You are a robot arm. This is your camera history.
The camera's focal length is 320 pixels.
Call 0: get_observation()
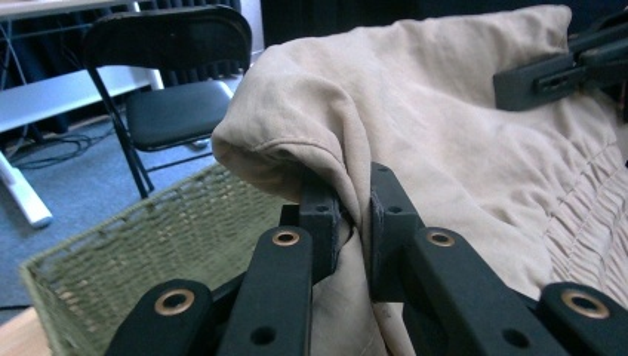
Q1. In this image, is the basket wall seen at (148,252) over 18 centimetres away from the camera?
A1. Yes.

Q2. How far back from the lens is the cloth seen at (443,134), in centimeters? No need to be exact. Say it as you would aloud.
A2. Eighteen centimetres.

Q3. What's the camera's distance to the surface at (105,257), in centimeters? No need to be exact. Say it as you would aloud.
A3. Thirty centimetres.

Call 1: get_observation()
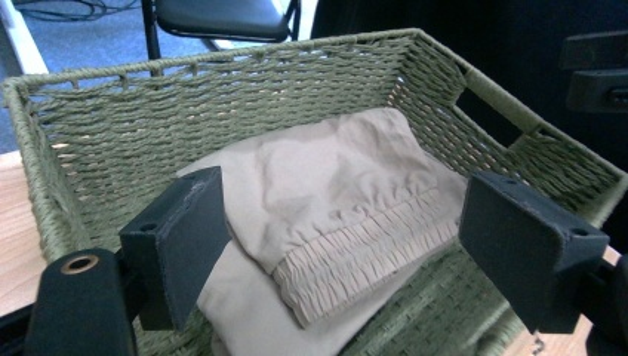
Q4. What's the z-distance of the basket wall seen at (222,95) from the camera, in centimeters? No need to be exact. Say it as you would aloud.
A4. Twenty-seven centimetres.

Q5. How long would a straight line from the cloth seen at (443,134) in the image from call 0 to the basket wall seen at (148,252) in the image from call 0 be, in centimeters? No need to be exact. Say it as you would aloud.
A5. Thirty-one centimetres.

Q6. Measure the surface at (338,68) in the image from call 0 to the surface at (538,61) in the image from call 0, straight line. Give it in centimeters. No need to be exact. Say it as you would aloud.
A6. Twelve centimetres.

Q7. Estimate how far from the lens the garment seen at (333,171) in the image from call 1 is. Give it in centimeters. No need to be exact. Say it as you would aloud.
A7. Thirty-three centimetres.

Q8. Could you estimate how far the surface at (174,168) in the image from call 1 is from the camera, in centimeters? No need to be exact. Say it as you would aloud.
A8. Twenty-nine centimetres.

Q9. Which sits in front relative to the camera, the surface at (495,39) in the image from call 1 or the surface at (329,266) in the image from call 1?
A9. The surface at (329,266) in the image from call 1.

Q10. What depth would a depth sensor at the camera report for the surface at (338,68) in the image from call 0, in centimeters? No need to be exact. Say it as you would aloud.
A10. Sixteen centimetres.

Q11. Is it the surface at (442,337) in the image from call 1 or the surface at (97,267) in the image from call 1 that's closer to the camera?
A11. The surface at (97,267) in the image from call 1.

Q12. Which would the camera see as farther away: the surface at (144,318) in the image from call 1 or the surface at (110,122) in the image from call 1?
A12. The surface at (110,122) in the image from call 1.

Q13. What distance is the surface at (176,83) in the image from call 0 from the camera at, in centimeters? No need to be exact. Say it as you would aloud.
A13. One hundred ninety centimetres.

